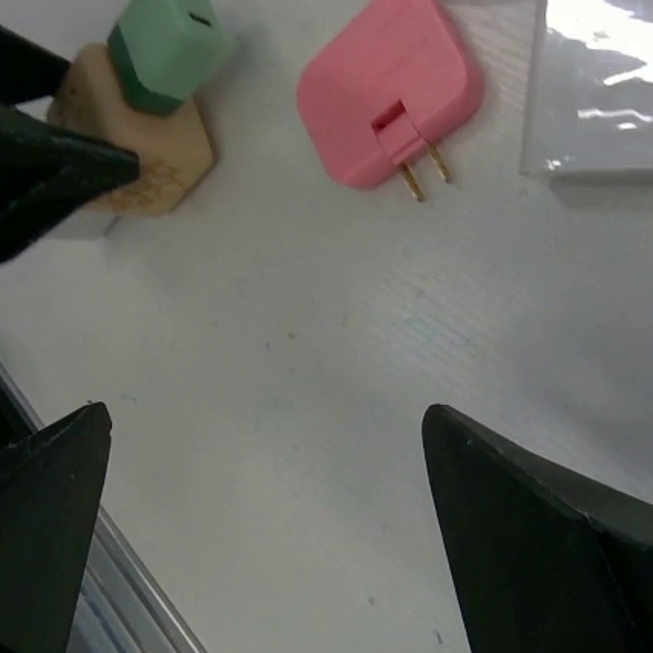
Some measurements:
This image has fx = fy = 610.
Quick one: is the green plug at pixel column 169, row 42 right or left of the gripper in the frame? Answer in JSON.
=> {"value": "left"}
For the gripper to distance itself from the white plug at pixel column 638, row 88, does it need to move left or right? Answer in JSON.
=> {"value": "left"}
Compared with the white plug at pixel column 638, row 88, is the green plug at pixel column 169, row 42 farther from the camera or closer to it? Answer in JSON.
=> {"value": "farther"}
